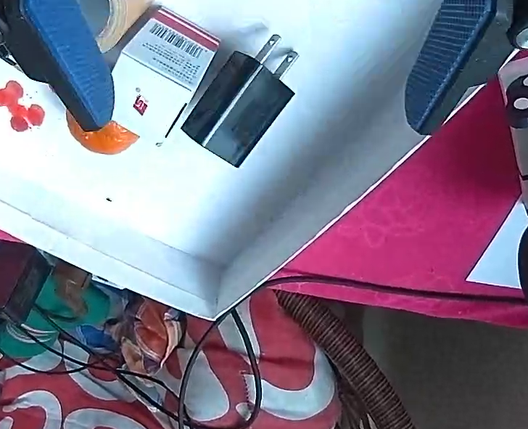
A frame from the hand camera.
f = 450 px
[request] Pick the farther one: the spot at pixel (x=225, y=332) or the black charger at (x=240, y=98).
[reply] spot at pixel (x=225, y=332)
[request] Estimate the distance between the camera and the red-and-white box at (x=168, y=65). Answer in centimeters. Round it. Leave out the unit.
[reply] 16
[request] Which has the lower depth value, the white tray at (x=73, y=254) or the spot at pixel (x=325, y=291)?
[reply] white tray at (x=73, y=254)
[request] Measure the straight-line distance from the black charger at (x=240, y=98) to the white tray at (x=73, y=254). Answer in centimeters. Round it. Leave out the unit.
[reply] 16
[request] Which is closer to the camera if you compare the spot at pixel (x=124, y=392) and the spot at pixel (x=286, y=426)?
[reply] spot at pixel (x=286, y=426)
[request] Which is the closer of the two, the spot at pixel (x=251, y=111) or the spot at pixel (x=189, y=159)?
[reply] spot at pixel (x=251, y=111)
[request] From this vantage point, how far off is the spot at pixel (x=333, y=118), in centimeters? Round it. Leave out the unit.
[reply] 22
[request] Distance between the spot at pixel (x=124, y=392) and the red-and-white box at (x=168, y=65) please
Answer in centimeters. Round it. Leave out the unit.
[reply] 59
